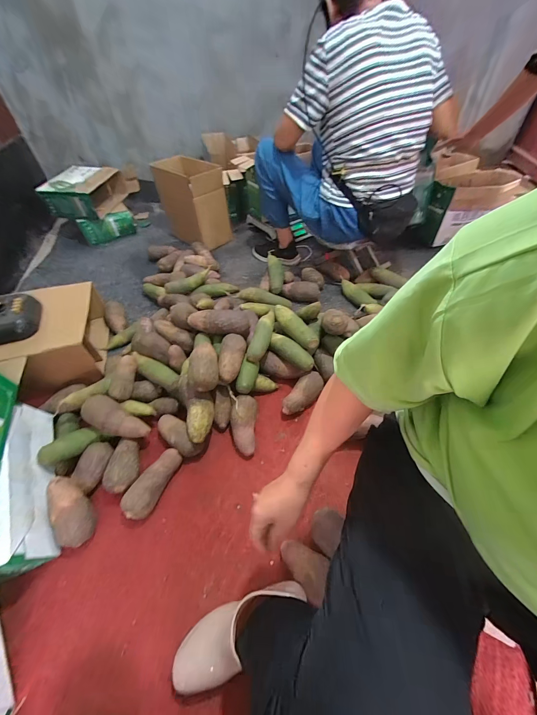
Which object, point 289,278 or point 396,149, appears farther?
point 289,278

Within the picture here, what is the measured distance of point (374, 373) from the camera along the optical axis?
270mm

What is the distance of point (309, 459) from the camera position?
0.381 metres

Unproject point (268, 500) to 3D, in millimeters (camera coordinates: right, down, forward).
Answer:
(0, 204, 394)

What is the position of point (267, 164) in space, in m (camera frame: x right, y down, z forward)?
(-0.003, -0.731, 1.046)

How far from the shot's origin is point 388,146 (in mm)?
855

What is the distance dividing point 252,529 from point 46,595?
0.510 m

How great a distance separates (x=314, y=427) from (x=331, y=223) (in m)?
0.901

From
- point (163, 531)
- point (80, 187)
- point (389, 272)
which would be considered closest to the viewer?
point (163, 531)

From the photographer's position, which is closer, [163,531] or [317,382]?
[163,531]

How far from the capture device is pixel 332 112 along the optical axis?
86.7 centimetres

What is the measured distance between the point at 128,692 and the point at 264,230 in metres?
1.656

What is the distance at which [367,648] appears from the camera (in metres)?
0.229

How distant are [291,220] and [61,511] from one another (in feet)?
4.965

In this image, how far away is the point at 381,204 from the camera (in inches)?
37.99

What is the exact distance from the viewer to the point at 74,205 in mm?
1465

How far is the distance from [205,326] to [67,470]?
1.663 feet

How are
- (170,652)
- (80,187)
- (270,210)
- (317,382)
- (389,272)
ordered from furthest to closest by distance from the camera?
(80,187) → (270,210) → (389,272) → (317,382) → (170,652)

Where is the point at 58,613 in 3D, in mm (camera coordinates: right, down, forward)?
(-414, 505, 545)

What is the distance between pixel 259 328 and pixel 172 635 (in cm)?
70.3

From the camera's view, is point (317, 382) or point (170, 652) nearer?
point (170, 652)

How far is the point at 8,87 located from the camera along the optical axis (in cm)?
147.0

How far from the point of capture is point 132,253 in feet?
5.465
